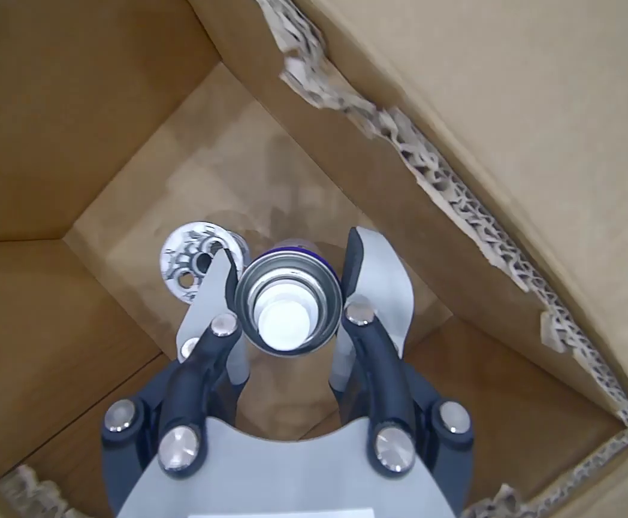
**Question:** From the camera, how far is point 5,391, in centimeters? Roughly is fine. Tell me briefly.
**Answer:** Approximately 14cm.

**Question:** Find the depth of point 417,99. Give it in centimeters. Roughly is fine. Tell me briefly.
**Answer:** 9cm, roughly.

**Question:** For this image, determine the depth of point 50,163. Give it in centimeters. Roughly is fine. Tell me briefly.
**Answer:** Estimated at 18cm.

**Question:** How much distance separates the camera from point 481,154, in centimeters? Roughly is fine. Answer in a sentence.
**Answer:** That's 9cm.

